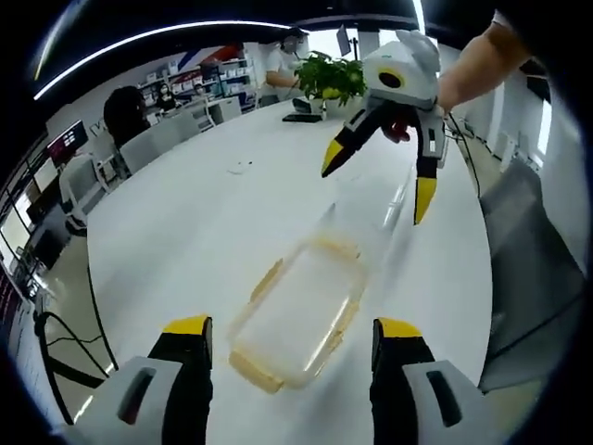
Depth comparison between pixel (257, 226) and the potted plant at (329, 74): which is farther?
The potted plant at (329, 74).
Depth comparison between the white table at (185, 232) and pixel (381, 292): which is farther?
The white table at (185, 232).
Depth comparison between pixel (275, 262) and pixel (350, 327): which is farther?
Pixel (275, 262).
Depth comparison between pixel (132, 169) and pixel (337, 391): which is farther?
Pixel (132, 169).
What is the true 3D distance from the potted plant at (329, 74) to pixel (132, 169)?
0.972 m.
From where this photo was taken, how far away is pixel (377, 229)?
0.286 m.
